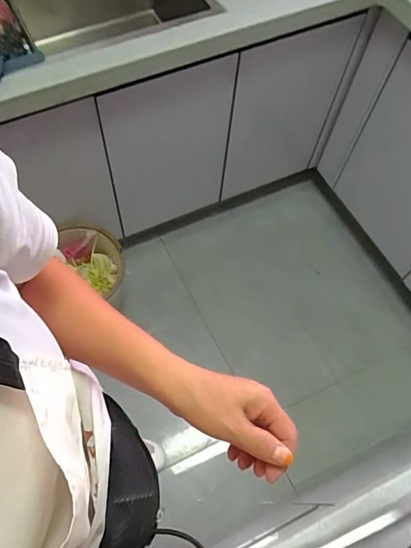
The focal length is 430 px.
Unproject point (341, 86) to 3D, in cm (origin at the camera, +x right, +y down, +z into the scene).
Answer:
(43.9, -60.3, 146.5)

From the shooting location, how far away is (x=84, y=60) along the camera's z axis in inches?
35.74

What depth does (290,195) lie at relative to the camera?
178.3 centimetres

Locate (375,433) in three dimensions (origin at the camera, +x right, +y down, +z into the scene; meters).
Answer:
(0.538, 0.511, 1.359)

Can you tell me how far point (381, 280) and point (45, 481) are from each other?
151.9 centimetres

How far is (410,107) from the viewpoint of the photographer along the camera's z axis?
131.6cm

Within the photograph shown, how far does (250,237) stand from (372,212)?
0.447 m

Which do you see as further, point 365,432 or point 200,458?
point 200,458

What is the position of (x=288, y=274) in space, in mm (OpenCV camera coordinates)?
(310, 11, 1647)

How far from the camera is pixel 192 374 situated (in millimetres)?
353

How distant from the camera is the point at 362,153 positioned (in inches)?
60.85

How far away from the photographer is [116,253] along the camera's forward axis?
1.352 m

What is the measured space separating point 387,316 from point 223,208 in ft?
2.429

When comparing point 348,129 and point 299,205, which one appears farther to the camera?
point 299,205

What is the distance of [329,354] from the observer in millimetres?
1517

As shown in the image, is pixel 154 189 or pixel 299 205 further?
pixel 299 205

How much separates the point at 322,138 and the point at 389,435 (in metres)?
1.043

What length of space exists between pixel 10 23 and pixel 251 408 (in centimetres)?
110.4

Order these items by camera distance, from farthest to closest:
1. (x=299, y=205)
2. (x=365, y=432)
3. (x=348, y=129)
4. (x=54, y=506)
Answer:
1. (x=299, y=205)
2. (x=348, y=129)
3. (x=365, y=432)
4. (x=54, y=506)

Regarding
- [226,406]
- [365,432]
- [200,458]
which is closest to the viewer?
[226,406]

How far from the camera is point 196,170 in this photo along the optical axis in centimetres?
150.6

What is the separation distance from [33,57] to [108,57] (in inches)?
6.49

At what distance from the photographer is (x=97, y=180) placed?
135.5cm
